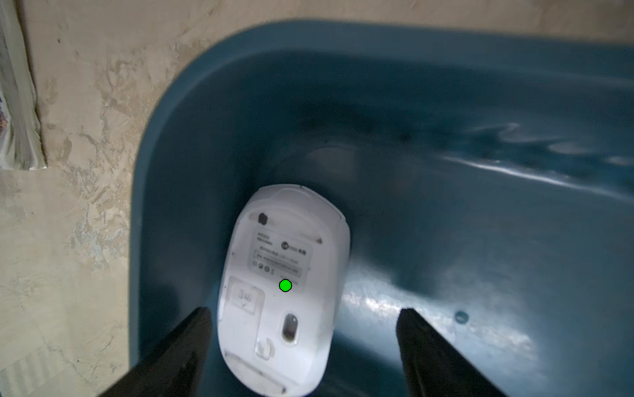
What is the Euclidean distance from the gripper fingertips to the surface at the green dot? 1.9 centimeters.
